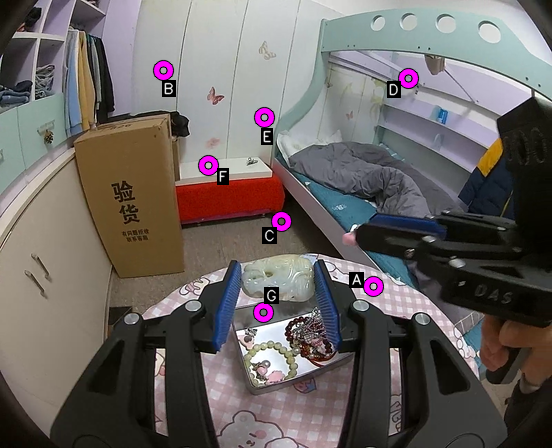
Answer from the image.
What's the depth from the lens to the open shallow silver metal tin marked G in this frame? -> Roughly 0.22 m from the viewpoint.
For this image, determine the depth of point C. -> About 1.67 m from the camera.
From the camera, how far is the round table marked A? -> I'd say 0.33 m.
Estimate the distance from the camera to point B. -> Somewhere near 1.03 m.
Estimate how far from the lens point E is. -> The depth is 1.53 m.
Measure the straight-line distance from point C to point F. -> Best guess: 0.70 m.
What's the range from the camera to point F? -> It's 1.45 m away.
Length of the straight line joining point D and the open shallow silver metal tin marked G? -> approx 2.28 m
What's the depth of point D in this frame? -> 1.47 m from the camera.
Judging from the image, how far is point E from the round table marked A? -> Somewhere around 1.50 m.
